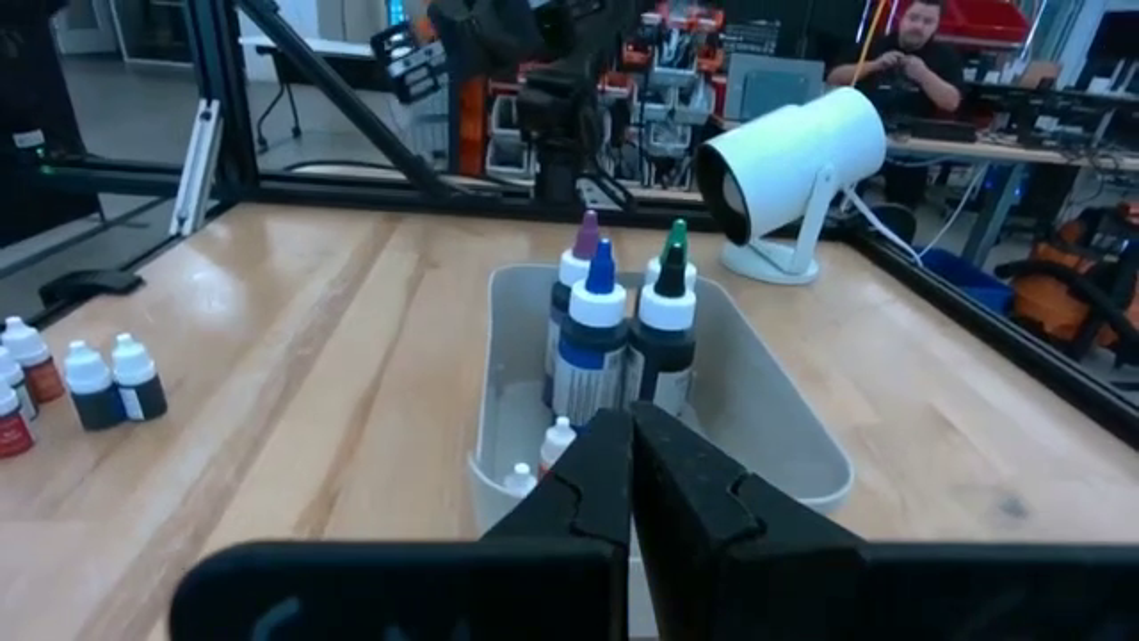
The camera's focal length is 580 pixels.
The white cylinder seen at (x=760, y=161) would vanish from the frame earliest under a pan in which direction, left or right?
left
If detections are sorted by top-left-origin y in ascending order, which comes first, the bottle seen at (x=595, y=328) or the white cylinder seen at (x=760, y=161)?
the white cylinder
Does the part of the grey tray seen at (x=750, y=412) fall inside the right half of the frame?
yes
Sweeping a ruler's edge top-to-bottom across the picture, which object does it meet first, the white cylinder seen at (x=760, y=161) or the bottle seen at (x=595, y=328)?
the white cylinder
